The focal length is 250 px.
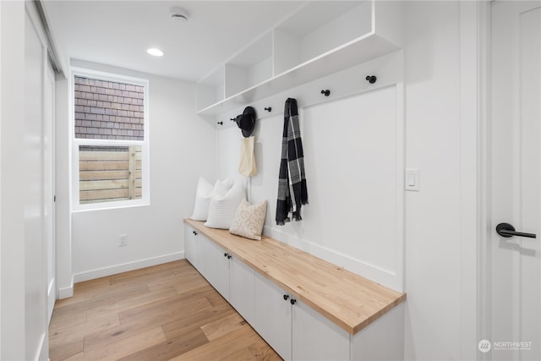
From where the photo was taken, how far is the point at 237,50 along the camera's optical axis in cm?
250

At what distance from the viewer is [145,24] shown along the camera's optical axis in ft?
6.66

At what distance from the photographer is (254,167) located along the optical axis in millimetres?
2748

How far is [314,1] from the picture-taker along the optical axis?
170 centimetres

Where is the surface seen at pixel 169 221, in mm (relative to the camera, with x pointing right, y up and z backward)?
(-1323, -542, -3336)

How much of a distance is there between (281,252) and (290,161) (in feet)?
2.53

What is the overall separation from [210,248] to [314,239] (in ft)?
3.85

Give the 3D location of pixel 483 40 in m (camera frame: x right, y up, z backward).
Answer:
(1.03, 0.68, -1.23)

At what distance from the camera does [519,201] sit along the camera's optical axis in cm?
123

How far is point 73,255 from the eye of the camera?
9.13ft

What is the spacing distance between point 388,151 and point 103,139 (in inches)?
119

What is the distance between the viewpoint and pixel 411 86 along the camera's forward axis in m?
1.47

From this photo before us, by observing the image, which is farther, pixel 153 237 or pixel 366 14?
pixel 153 237

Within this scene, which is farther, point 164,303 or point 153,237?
point 153,237

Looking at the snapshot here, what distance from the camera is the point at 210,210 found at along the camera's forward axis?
2949mm

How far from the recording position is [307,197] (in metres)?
2.09

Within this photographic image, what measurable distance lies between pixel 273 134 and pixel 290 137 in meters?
0.43

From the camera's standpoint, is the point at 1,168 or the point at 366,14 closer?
the point at 1,168

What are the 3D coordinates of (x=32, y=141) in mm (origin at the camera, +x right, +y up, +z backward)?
(-1109, 181, -1188)

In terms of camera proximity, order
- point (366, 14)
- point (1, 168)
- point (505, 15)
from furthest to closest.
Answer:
1. point (366, 14)
2. point (505, 15)
3. point (1, 168)

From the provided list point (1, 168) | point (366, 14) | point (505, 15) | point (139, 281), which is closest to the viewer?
point (1, 168)

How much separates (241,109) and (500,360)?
286 cm

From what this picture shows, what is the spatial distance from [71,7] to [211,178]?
89.0 inches
